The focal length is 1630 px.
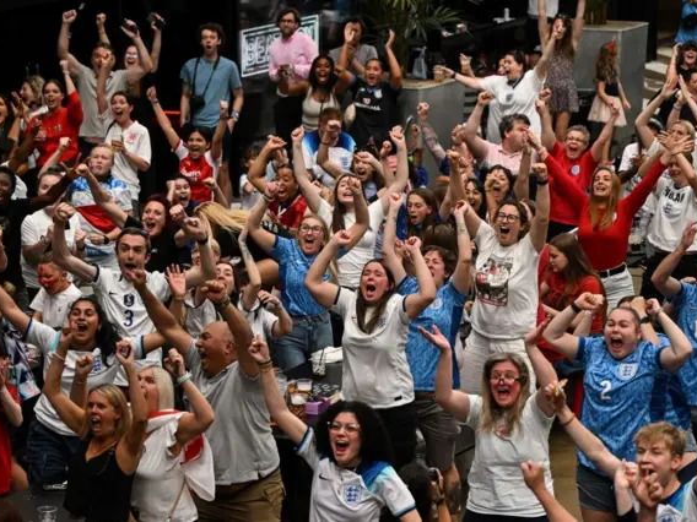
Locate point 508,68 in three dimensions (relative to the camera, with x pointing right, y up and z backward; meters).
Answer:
(1.45, 1.75, -14.68)

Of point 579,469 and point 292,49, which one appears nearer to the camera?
point 579,469

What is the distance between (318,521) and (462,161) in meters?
4.89

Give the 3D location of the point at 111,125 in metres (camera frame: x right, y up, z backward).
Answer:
(-2.08, 1.19, -14.25)

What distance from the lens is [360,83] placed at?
1606 centimetres

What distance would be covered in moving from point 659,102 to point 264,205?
13.4 ft

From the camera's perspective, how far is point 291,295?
419 inches

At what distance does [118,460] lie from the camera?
26.0ft

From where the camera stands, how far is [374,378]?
8976mm

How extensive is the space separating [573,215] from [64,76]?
4894mm

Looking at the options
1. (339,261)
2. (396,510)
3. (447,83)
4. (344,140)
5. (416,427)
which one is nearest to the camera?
(396,510)

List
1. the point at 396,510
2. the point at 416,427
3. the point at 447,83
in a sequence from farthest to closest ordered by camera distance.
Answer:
the point at 447,83 → the point at 416,427 → the point at 396,510

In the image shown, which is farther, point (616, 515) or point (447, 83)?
point (447, 83)

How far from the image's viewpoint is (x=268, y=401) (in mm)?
8049

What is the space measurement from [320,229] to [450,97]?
7.04 meters

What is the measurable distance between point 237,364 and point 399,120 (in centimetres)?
785

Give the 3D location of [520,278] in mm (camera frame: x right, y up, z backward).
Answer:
(1043, -108, -9838)

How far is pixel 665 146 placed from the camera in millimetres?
11285

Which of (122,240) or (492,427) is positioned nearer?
(492,427)

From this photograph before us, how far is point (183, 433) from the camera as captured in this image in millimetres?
8020

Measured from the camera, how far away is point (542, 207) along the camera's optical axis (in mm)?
9885

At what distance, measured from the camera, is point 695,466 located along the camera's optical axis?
7601 millimetres

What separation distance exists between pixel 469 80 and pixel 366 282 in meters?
6.15
